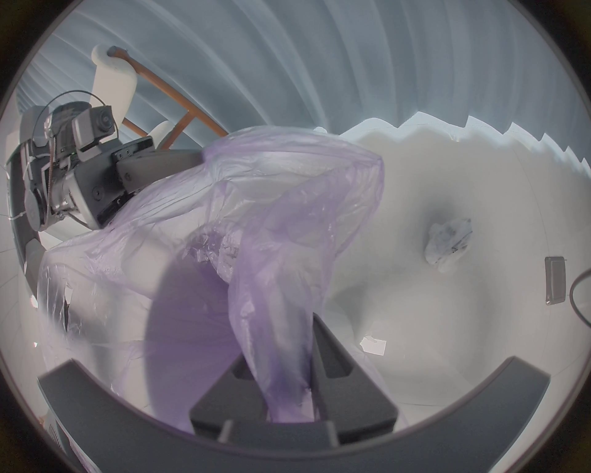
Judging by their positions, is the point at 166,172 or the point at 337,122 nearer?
the point at 166,172

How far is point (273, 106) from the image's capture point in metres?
0.46

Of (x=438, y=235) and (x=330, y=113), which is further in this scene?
(x=330, y=113)

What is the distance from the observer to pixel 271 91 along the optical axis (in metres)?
0.41

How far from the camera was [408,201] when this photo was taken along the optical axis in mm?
350

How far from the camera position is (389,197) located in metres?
0.38

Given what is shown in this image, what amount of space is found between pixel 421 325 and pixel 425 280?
3.70 inches

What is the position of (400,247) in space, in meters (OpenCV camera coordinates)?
(0.244, 0.023, 0.326)

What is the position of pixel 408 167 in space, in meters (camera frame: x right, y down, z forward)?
(0.325, -0.199, 0.375)

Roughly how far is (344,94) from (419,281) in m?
0.56

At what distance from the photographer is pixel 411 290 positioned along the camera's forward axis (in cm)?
28.3

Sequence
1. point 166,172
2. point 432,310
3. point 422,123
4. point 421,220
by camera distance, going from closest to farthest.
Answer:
point 166,172 → point 432,310 → point 421,220 → point 422,123

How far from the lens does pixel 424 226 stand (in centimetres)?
31.2

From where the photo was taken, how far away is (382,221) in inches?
14.52

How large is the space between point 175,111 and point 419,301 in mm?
1025

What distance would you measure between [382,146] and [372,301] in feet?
1.56

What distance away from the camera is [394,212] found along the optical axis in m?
0.36

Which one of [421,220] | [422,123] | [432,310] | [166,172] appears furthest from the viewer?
[422,123]

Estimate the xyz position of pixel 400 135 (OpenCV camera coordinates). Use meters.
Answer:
(0.356, -0.341, 0.420)

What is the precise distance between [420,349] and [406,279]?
153 mm

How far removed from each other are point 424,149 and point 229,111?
2.295 ft

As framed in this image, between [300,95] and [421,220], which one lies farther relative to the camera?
[300,95]

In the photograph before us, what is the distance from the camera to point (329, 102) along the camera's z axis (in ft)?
1.29
